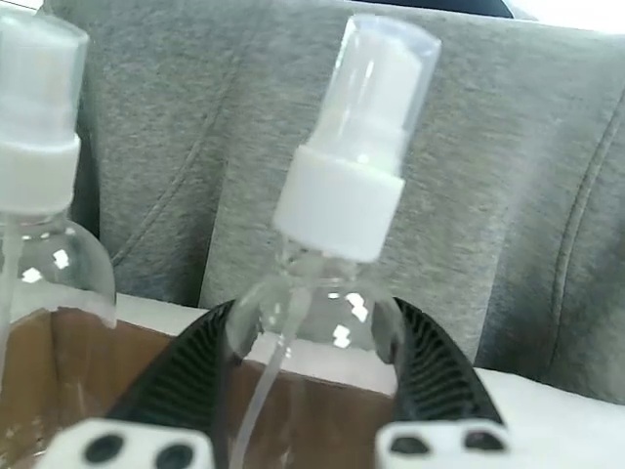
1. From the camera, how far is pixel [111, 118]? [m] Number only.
0.27
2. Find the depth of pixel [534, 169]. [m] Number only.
0.24
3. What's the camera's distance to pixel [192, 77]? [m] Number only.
0.25
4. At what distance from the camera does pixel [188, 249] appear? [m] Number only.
0.29
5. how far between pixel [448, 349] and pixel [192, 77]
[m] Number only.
0.21
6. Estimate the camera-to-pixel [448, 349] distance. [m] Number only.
0.10
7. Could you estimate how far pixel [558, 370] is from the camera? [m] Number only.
0.28
